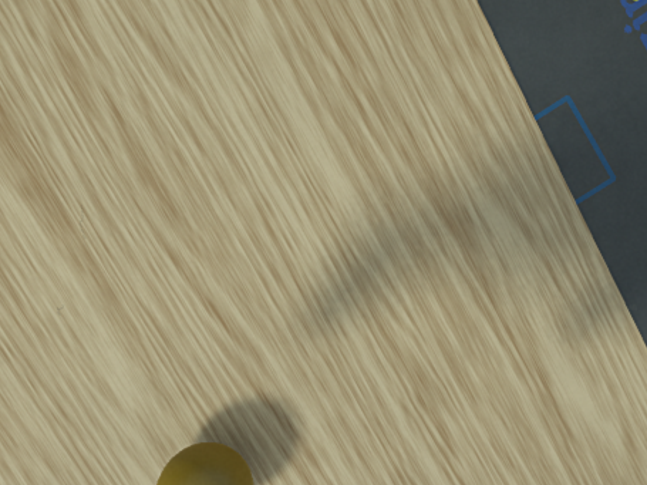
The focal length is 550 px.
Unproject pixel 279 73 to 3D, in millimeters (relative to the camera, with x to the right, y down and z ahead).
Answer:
(-17, -67, 219)

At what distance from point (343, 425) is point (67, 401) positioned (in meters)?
0.118

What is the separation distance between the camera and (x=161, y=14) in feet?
0.713

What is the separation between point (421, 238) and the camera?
0.226 metres

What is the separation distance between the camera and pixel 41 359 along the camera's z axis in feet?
0.762

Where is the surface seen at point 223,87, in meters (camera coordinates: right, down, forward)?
(-0.040, -0.062, 0.220)

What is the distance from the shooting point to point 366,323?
0.230 metres

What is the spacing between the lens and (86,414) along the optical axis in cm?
23.5

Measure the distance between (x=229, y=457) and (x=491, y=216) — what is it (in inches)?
5.62

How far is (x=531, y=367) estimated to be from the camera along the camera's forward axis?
23.1 cm

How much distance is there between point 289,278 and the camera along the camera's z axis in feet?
0.747

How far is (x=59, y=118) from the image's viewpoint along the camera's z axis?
0.728 ft

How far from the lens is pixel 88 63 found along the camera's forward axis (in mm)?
219

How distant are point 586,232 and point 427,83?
0.296 feet

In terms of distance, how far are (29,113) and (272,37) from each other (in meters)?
0.102

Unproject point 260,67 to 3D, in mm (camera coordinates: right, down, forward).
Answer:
(-25, -69, 219)

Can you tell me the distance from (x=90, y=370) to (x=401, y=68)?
0.180 metres

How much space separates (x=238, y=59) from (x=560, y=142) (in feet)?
0.441
